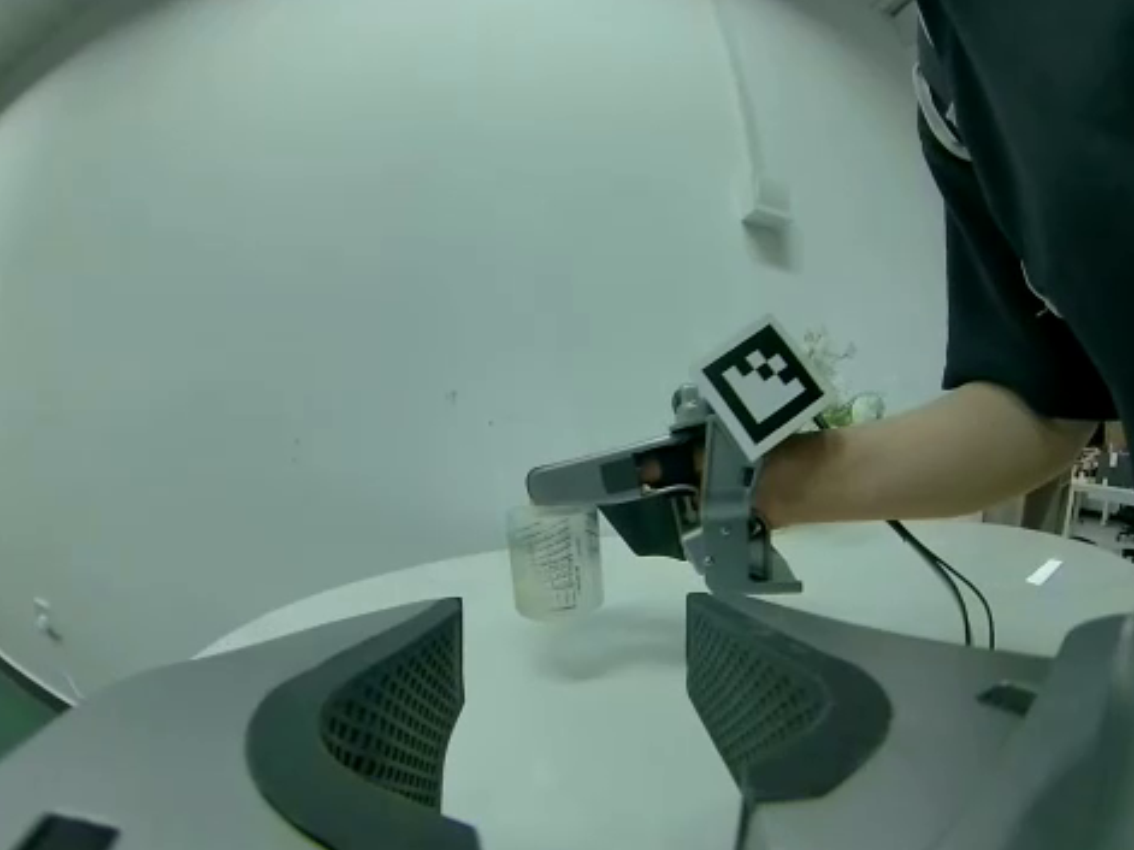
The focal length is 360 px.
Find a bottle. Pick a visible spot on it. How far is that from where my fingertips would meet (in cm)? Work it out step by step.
Where the fingertips would meet: at (600, 591), depth: about 11.0 cm
Bottle: at (554, 564), depth: about 22.6 cm
Ahead = object depth - fingertip depth = 22.6 - 11.0 = 11.6 cm
Right of the fingertips: about -2.2 cm
Down from the fingertips: about 3.7 cm
Straight-line distance = sqrt(ahead^2 + right^2 + down^2) = sqrt(11.6^2 + (-2.2)^2 + 3.7^2) = 12.4 cm
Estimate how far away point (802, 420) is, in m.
0.174
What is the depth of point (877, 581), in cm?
37.5
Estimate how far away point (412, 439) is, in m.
0.498
